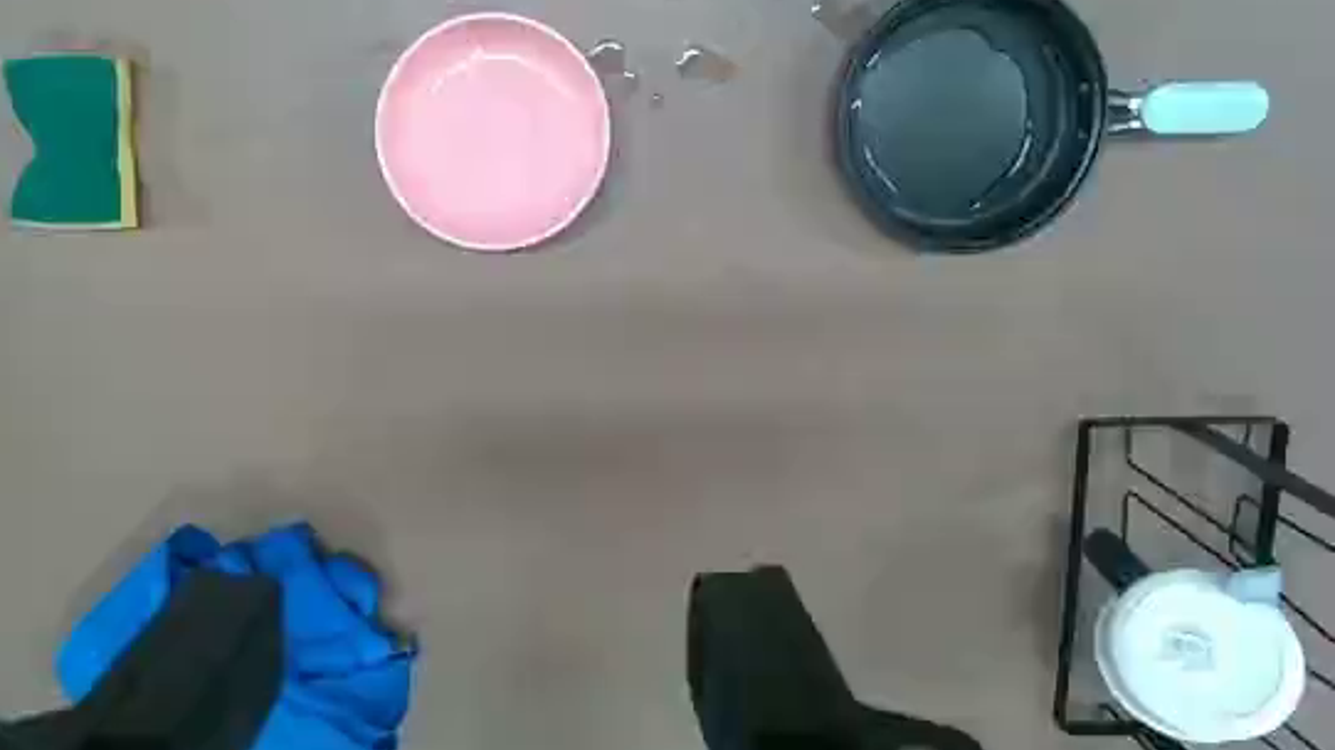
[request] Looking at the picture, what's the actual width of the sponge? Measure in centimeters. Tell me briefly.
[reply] Edge to edge, the sponge spans 6.5 cm.
